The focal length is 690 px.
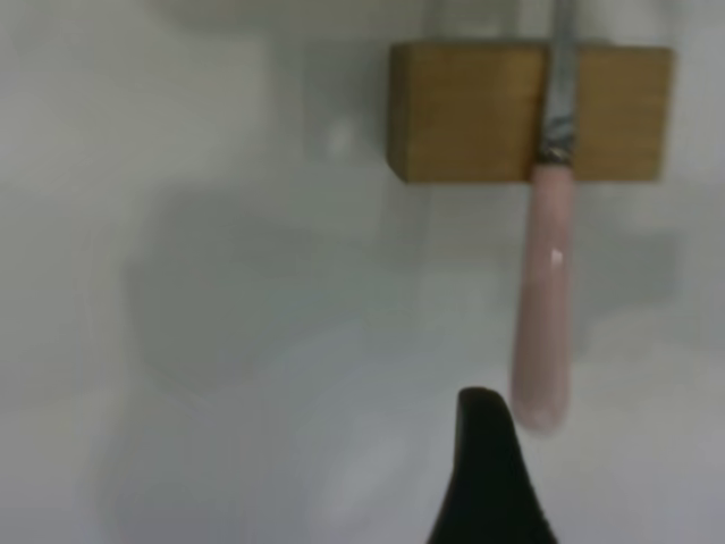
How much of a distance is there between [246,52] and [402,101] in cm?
5.0

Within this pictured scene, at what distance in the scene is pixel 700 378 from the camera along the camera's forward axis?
232mm

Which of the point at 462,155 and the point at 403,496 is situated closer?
the point at 462,155

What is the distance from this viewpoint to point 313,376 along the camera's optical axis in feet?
0.717

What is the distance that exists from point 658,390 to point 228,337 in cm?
14.2

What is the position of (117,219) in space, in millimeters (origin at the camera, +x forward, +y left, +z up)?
(201, 70, 15)

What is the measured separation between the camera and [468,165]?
167mm

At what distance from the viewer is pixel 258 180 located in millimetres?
201

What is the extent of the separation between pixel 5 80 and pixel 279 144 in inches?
2.91

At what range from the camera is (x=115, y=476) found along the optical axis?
221 mm

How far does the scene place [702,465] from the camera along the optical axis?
240mm

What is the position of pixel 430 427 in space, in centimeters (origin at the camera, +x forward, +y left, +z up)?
(22.7, -2.2, -5.1)

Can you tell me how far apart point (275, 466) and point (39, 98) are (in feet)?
0.424

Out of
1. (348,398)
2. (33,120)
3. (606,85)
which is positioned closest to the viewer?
(606,85)

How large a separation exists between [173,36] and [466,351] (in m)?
0.126

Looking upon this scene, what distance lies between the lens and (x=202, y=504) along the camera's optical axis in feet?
0.742

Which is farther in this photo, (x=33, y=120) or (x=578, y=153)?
(x=33, y=120)

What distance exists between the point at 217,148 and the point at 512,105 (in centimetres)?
8.4

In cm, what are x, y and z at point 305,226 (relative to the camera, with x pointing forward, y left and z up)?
(20.6, 1.7, 1.3)

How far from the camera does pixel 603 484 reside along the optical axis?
23.9 cm

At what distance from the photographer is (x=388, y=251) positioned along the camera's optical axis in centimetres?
21.1

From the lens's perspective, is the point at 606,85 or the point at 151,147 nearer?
the point at 606,85

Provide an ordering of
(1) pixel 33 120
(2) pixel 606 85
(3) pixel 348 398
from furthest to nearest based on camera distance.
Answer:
(3) pixel 348 398, (1) pixel 33 120, (2) pixel 606 85
